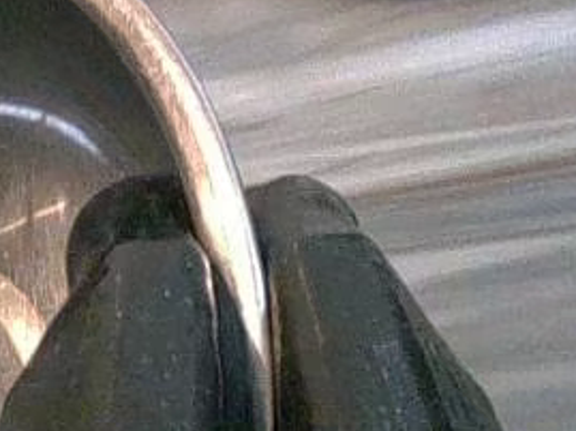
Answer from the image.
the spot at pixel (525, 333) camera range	0.25 m
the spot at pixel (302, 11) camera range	0.48 m
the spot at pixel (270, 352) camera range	0.07 m
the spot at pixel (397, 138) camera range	0.34 m
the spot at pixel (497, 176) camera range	0.31 m
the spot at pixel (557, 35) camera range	0.40 m
